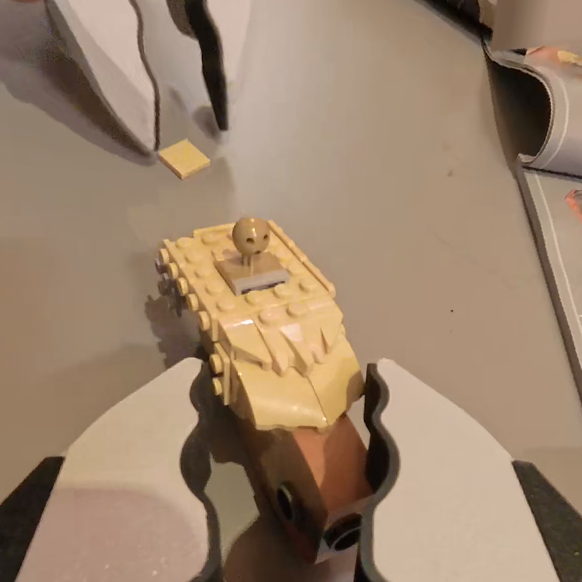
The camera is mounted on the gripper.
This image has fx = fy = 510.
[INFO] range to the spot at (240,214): 23 centimeters
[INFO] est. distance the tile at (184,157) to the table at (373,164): 9 centimeters
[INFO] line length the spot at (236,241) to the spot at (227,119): 12 centimeters
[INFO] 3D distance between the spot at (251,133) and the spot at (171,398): 18 centimeters
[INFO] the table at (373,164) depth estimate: 27 centimeters
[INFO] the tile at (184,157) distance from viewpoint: 24 centimeters
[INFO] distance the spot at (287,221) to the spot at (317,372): 12 centimeters
